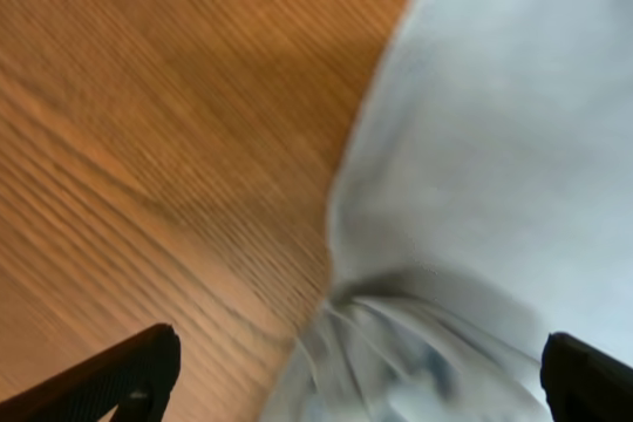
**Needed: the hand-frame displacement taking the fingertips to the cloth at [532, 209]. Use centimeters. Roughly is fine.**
Right by 7 centimeters, then up by 0 centimeters, then forward by 7 centimeters.

